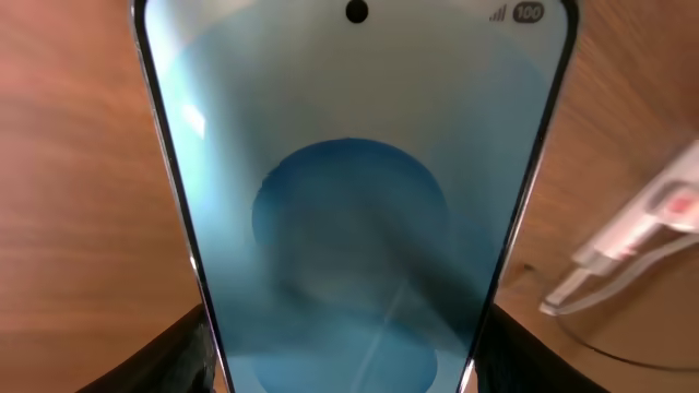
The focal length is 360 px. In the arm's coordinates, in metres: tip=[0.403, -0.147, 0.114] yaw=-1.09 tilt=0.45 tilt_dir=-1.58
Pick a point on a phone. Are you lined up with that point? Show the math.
Phone: at (353, 110)
Going straight down, the gripper lands at: (346, 322)
Gap right in the picture ~ 0.001 m
Gap up in the picture ~ 0.059 m
Picture right, in the arm's axes = (cos(yaw), sin(yaw)) = (cos(-1.09), sin(-1.09)) = (0.462, -0.887)
Picture up, in the arm's axes = (-sin(yaw), cos(yaw)) = (0.887, 0.462)
Move = gap right * picture right + gap up * picture up = 0.001 * (0.462, -0.887) + 0.059 * (0.887, 0.462) = (0.053, 0.026) m
Target = tip + move = (0.403, -0.147) + (0.053, 0.026) = (0.456, -0.121) m
Length of the move = sqrt(0.053**2 + 0.026**2) = 0.059 m
Lined up (within 0.02 m)? 0.059 >= 0.02, so no
